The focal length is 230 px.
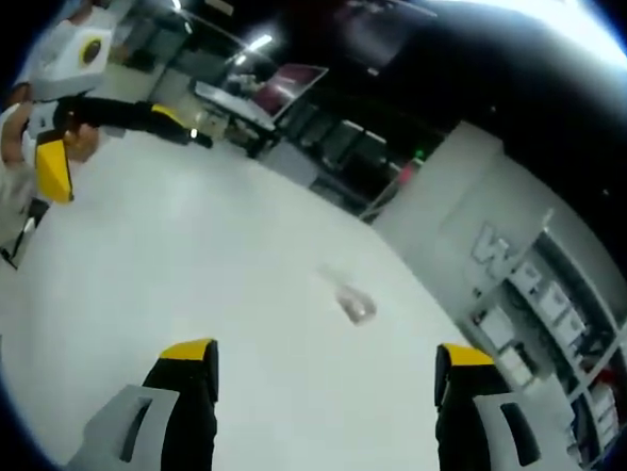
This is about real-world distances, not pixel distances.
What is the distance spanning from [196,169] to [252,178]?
194mm

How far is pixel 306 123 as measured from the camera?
13.506ft

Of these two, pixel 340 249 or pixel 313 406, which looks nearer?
pixel 313 406

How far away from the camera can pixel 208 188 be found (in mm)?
367

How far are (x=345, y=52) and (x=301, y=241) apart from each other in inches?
22.05

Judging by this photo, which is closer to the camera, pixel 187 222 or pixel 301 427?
pixel 301 427

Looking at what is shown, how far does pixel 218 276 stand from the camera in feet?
0.758

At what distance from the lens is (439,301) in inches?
86.88

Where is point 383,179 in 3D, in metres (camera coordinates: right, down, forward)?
(1.063, -0.857, 3.254)

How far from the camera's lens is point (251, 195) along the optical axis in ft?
1.539

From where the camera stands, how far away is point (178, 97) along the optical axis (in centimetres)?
237.5

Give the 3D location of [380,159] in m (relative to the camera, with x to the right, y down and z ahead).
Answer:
(1.069, -1.232, 3.383)

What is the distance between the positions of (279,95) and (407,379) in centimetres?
80.7

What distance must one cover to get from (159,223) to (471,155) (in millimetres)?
3051

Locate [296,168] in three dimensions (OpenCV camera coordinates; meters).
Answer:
(-0.185, -0.714, 2.351)

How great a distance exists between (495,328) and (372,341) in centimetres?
211.0

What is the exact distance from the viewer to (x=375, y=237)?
42.18 inches

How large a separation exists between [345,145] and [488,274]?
10.004ft

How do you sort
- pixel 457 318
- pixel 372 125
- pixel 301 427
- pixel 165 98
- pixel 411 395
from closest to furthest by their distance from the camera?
pixel 301 427, pixel 411 395, pixel 457 318, pixel 165 98, pixel 372 125

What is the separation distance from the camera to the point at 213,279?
22.2 cm

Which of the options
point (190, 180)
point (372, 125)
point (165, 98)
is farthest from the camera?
point (372, 125)

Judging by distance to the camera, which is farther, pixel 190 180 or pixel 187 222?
pixel 190 180

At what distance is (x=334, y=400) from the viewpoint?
186 mm
